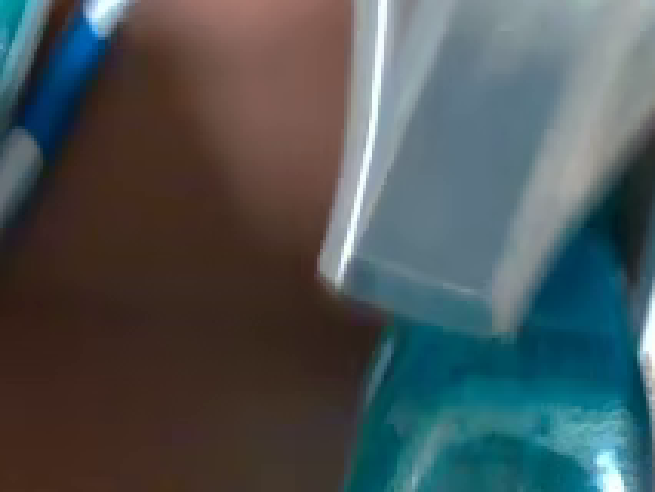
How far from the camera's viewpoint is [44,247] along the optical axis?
263mm

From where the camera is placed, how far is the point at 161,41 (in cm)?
23.4

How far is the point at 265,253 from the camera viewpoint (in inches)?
10.04

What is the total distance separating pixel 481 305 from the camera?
0.15m

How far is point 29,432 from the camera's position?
219mm

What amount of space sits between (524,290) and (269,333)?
12.7 centimetres

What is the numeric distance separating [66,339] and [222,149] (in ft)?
0.20

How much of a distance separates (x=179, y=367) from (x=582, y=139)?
5.48 inches

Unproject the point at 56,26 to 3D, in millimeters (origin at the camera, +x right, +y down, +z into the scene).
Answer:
(-59, -50, 233)

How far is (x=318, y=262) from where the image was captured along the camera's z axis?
25.5cm

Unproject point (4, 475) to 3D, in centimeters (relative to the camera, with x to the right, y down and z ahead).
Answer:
(-6.0, 4.3, 20.4)

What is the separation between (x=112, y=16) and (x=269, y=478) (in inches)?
4.18

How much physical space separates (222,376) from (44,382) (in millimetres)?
41

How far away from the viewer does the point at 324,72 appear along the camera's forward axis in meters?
0.23

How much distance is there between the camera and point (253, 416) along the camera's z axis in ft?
0.78

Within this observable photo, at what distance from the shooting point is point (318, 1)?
0.735ft

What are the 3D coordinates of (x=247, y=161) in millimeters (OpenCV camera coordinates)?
(-18, -21, 244)
